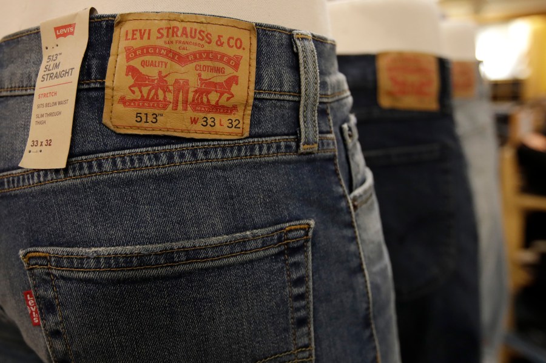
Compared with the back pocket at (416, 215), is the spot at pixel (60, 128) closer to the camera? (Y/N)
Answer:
Y.
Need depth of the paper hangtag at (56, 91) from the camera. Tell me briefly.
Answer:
About 29.1 cm from the camera.
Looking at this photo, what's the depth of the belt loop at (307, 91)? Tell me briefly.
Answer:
31.3 cm or so.
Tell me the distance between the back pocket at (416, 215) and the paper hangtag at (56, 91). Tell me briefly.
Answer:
About 37.2 cm.
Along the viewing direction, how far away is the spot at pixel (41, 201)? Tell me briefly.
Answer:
Close to 29.0 cm.
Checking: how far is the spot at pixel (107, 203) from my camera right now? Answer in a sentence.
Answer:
Its depth is about 28.3 cm.
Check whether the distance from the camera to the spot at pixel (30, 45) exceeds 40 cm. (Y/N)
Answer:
N.
